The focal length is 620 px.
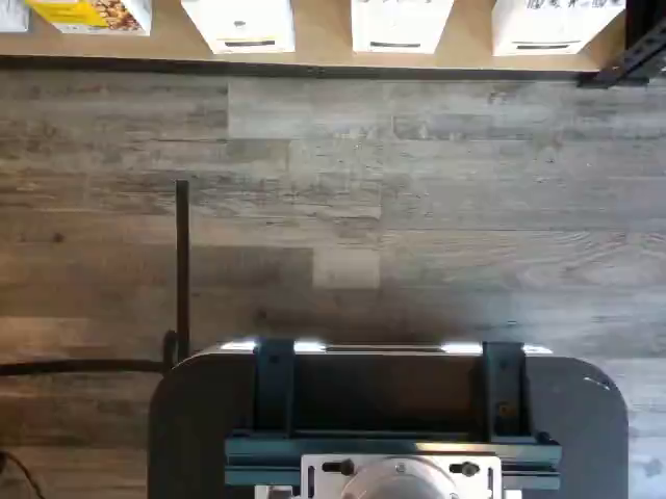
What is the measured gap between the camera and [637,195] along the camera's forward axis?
3.242 feet

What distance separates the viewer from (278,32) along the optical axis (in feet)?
2.794

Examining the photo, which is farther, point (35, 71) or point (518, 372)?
point (35, 71)

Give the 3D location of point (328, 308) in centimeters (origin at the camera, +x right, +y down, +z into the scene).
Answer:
(-2.1, 7.5, 99.6)

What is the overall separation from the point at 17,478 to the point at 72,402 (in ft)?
0.494

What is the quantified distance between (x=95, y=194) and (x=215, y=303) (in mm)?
258

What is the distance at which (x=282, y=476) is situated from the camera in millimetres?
588

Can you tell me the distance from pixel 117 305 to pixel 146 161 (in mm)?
233

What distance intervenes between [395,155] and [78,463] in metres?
0.702

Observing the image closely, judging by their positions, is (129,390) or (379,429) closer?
(379,429)

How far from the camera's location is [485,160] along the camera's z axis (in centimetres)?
99.3

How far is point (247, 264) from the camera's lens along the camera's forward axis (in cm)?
100.0

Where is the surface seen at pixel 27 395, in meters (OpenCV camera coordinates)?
(-0.500, 0.214, 1.006)

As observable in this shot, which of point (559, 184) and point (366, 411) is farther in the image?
point (559, 184)

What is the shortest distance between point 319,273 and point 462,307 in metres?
0.232

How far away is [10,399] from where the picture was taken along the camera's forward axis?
1.007m

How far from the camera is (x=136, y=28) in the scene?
2.959ft

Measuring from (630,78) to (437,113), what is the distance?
29.4 centimetres

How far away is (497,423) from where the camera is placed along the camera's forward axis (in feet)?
2.084

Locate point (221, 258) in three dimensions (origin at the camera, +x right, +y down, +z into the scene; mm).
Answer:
(-193, -4, 1001)

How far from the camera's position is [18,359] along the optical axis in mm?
1008
